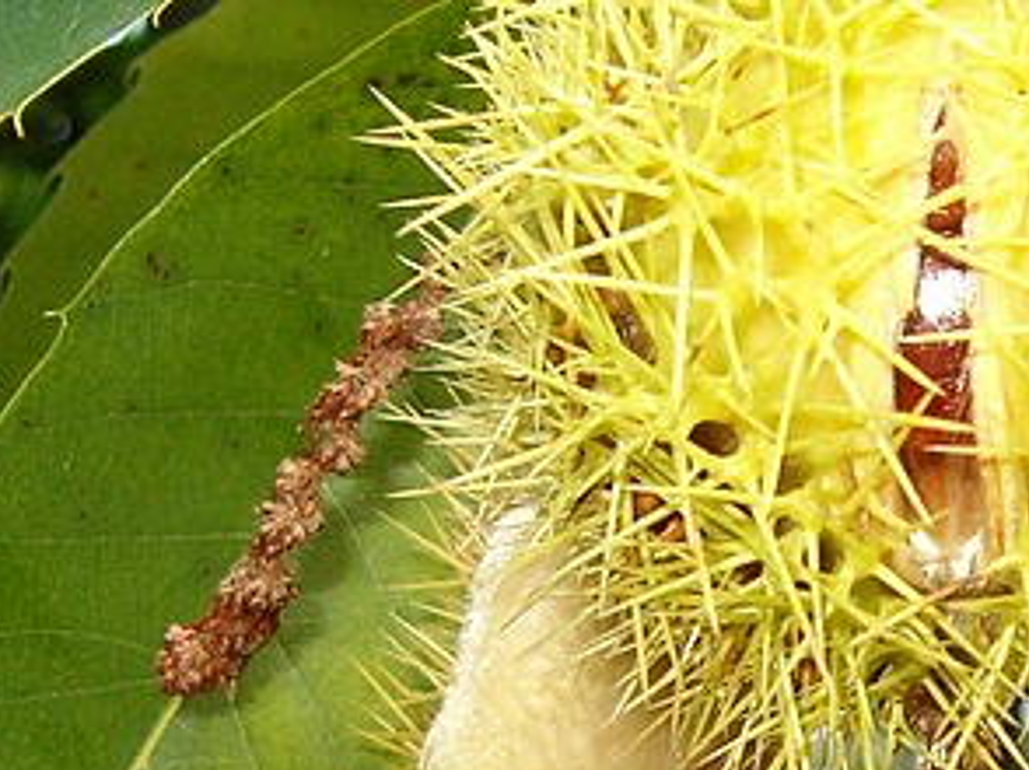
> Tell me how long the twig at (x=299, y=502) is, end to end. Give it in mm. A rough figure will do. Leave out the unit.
27
